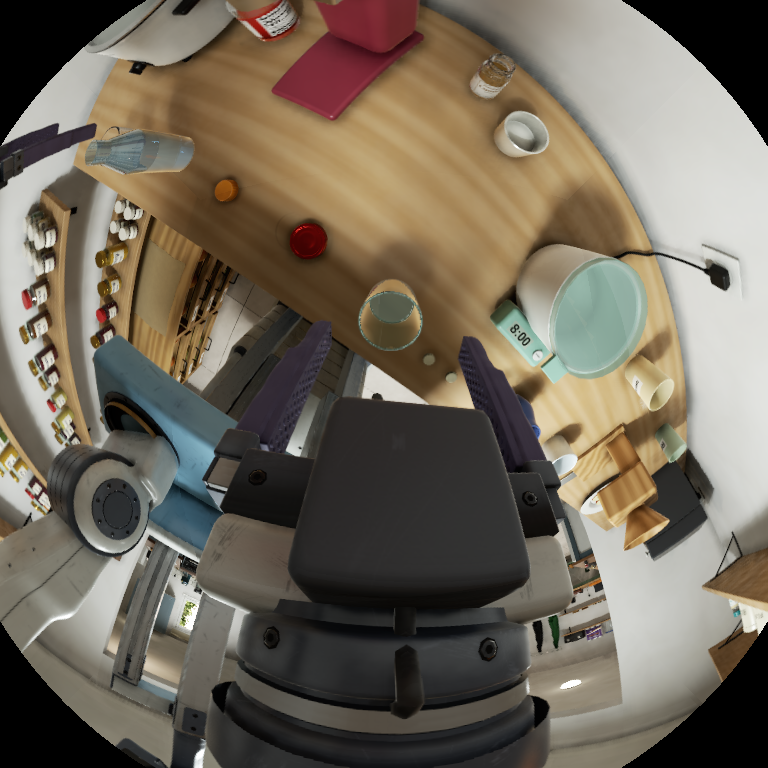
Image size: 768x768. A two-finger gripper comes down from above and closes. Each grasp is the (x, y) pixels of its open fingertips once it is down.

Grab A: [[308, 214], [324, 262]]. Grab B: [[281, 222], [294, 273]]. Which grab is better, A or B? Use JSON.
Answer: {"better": "A", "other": "slips"}

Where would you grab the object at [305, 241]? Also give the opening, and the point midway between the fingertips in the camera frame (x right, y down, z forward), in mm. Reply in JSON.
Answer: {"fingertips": [[302, 218], [316, 263]], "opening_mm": 80, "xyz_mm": [-118, -226, 377]}

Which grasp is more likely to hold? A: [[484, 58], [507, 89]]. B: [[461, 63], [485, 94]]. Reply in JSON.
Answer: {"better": "A", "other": "misses"}

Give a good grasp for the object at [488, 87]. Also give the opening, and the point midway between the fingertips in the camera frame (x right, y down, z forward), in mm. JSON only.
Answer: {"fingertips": [[474, 61], [515, 86]], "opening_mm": 63, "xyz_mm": [143, -398, 158]}

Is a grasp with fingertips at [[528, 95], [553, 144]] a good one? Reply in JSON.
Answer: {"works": false, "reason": "misses"}

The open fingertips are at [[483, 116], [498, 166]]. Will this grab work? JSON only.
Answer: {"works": false, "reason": "slips"}

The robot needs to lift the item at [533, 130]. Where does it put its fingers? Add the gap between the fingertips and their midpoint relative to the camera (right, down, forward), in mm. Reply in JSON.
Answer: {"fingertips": [[494, 118], [529, 162]], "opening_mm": 88, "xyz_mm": [192, -365, 257]}

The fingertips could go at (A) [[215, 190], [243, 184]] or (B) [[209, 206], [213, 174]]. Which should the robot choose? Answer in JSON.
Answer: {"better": "A", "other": "misses"}

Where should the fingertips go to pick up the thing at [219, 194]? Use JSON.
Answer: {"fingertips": [[226, 207], [231, 173]]}

